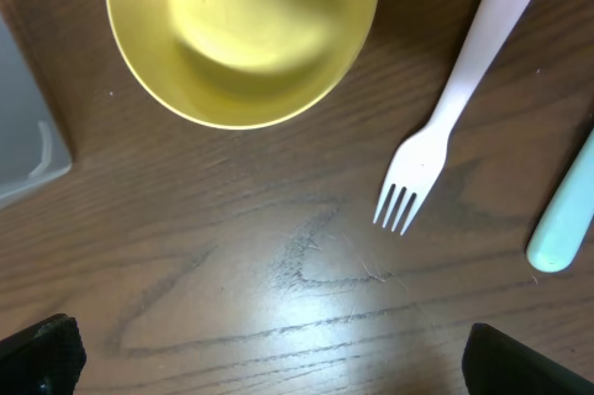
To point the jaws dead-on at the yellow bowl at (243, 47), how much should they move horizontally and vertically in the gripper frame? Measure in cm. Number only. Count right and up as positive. -1.3, 5.9
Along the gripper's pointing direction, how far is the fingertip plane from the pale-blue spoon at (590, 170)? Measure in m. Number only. 0.117
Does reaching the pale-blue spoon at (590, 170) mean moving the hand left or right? right
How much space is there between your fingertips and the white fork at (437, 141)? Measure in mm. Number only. 159
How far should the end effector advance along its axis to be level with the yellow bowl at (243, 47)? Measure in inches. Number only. 6.3
